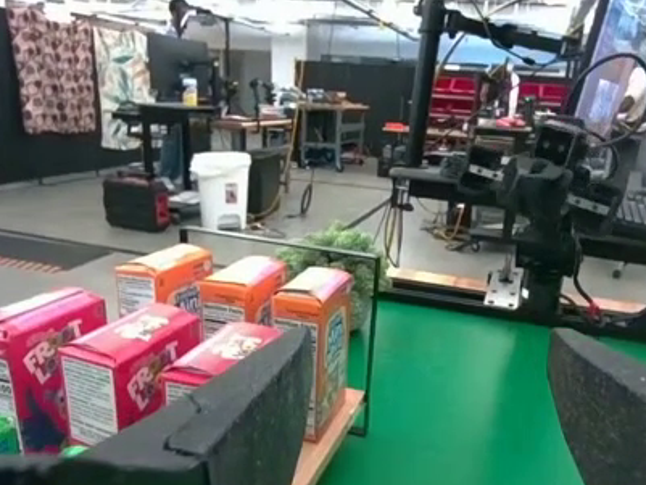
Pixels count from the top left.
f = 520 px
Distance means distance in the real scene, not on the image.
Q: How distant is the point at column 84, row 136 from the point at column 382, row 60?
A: roughly 3.28m
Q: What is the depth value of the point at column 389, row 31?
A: Around 5.67m.
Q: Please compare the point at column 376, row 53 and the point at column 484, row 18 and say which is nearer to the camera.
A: The point at column 484, row 18 is in front.
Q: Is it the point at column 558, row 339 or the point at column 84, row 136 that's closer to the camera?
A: I'd say the point at column 558, row 339.
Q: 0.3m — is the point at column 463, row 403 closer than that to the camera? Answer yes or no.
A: No.
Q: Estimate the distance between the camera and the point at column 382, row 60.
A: 5.79m from the camera.
